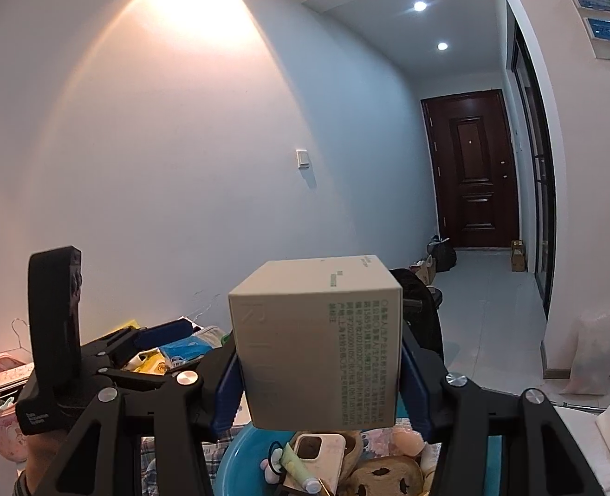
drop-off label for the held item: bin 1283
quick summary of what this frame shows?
A black gripper holds a pale box over a blue basin of assorted items, with a hallway and a dark door behind.

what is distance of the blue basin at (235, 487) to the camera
235 mm

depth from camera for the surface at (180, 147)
877 mm

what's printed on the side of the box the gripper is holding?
It has columns of small green text on it.

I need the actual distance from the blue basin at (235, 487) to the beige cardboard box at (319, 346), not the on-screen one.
298 mm

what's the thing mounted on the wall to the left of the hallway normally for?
switching lights on and off

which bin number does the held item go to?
bin 1283

